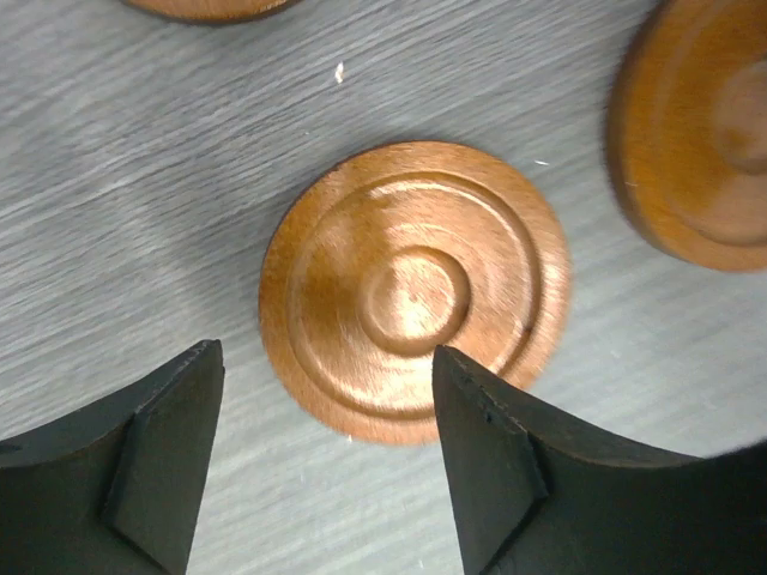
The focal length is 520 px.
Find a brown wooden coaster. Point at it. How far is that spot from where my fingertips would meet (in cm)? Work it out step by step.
Where the fingertips would meet: pixel (325, 352), depth ≈ 14.9 cm
Brown wooden coaster: pixel (417, 258), depth ≈ 17.8 cm
Ahead = object depth - fingertip depth = 17.8 - 14.9 = 2.9 cm
Right of the fingertips ≈ 3.1 cm
Down from the fingertips ≈ -2.9 cm
Straight-line distance = √(ahead² + right² + down²) = √(2.9² + 3.1² + (-2.9)²) = 5.1 cm
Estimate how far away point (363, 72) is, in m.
0.163
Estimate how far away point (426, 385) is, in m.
0.190
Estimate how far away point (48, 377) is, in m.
0.181
